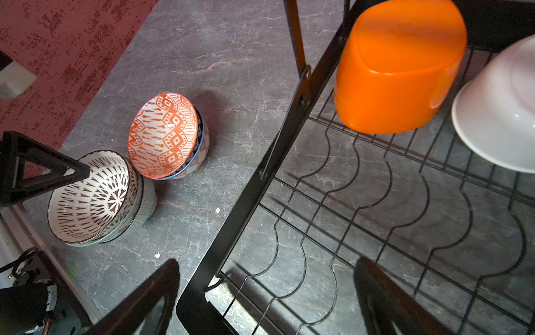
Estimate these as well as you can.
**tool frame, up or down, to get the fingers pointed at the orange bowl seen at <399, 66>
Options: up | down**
up

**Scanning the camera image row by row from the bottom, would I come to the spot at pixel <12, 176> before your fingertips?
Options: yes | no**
no

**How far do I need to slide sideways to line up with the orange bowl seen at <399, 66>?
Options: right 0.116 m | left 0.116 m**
right 0.116 m

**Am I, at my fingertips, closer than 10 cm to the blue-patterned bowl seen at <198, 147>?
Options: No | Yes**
No

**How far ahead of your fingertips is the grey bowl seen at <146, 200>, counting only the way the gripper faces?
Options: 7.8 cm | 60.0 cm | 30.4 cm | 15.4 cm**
15.4 cm

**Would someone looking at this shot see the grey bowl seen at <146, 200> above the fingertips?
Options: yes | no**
yes

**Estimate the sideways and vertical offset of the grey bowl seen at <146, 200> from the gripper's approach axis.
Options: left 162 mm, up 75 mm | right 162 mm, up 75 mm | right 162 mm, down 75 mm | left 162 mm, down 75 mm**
left 162 mm, down 75 mm

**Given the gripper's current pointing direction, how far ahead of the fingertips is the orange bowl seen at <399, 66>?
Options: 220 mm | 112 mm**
112 mm

